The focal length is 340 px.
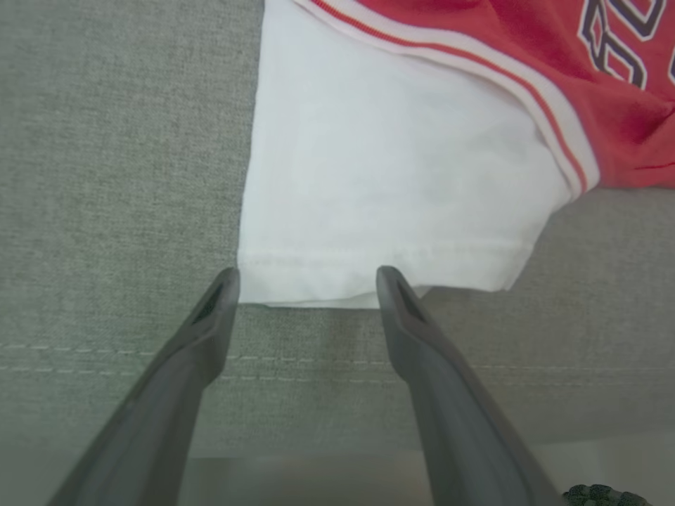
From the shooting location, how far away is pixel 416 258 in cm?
13.2

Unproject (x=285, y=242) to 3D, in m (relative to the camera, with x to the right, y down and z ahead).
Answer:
(-0.018, -0.004, 0.118)

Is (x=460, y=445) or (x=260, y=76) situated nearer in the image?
(x=460, y=445)

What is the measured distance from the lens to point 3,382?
0.299ft

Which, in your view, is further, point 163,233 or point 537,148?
point 537,148

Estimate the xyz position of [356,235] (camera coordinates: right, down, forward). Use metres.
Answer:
(0.006, -0.006, 0.126)

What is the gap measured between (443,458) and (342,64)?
0.135 m

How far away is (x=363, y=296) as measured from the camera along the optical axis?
0.124m

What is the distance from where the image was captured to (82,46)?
110mm

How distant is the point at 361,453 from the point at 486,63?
0.157 metres

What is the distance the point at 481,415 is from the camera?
6.4 cm

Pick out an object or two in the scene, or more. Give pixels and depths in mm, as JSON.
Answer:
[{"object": "white hem", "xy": [389, 254], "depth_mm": 129}]

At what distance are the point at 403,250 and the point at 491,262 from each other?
0.037 m

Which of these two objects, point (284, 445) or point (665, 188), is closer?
point (284, 445)

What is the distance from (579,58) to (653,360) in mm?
147

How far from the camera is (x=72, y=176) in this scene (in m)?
0.100

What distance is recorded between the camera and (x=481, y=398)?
6.8 centimetres

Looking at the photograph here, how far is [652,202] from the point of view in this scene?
0.181m
